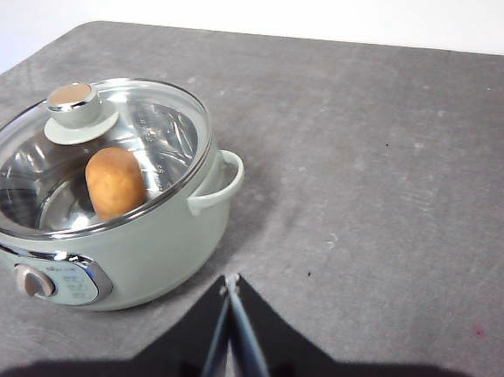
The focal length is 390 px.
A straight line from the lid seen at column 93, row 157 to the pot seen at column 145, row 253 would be 6 inches long.
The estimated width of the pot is 9 inches.
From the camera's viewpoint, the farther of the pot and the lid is the lid.
